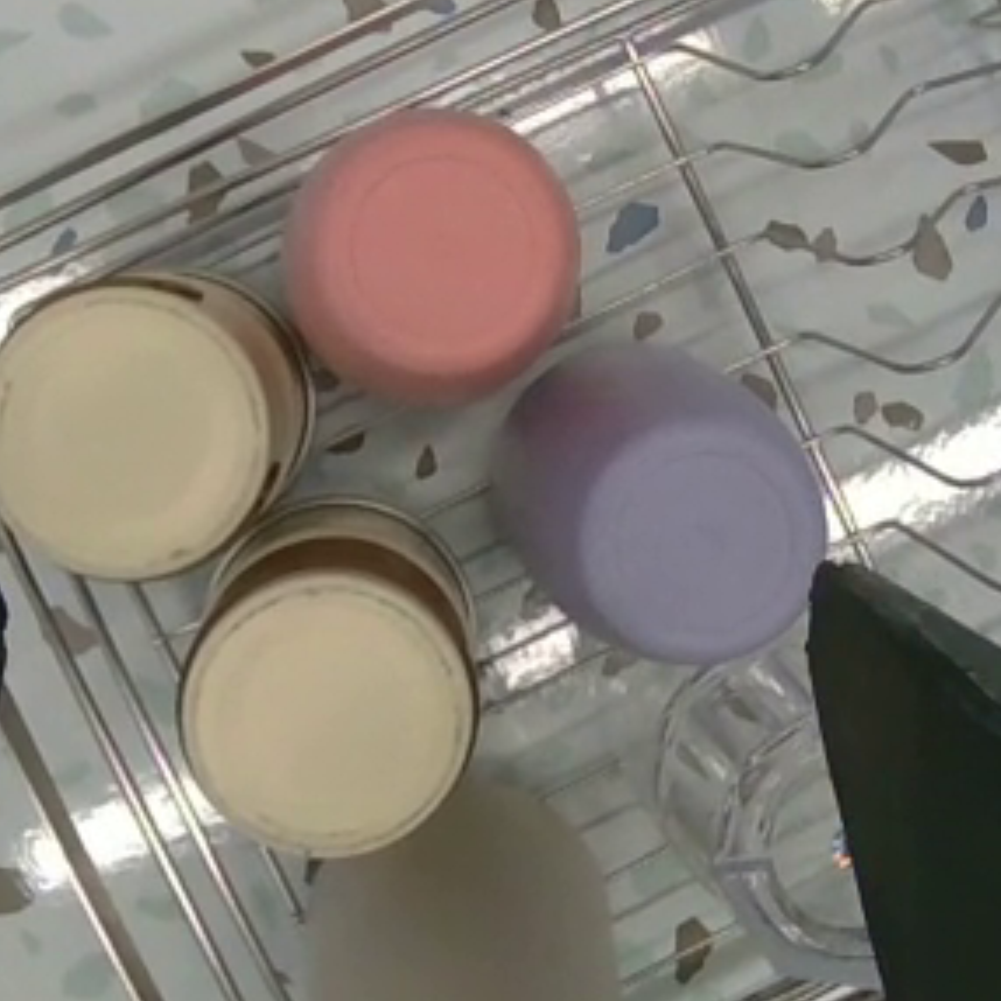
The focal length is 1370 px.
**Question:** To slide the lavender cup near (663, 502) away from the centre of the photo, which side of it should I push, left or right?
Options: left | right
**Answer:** left

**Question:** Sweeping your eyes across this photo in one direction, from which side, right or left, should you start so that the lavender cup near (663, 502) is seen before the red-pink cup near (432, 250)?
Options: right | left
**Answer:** right

